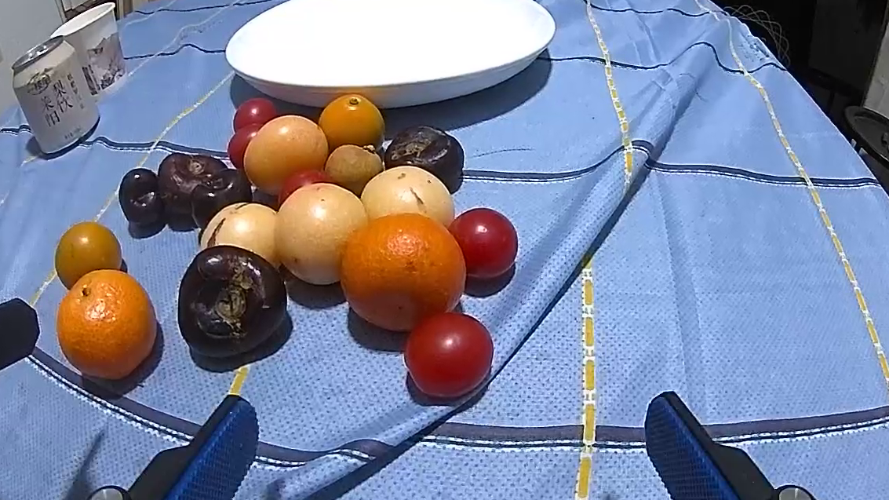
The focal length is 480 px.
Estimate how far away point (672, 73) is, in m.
0.30
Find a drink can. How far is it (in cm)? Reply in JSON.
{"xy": [56, 105], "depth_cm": 27.8}
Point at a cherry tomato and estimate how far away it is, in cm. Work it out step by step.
Position in the image: (448, 352)
Endpoints: (407, 369), (492, 341)
Size in pixels = √((492 - 407)² + (369 - 341)²) = 89 px
Actual size ≈ 3.0 cm
Distance = focal length · actual size / size in pixels = 480 · 3.0 / 89 = 16.2 cm
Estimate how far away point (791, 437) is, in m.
0.15
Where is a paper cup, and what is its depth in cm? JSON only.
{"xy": [93, 42], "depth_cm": 32.4}
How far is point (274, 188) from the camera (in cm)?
22.9
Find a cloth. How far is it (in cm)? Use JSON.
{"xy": [568, 262], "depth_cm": 20.1}
